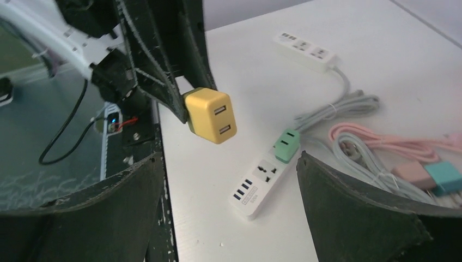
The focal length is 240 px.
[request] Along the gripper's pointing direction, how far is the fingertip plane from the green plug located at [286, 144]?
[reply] ~13.6 centimetres
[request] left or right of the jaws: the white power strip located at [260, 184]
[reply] Right
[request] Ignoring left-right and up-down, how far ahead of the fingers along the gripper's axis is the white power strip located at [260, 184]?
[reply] ~9.1 centimetres
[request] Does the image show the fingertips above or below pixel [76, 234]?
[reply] Above
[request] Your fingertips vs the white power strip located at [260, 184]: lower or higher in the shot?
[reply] Higher
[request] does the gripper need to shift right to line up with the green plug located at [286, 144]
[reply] Yes
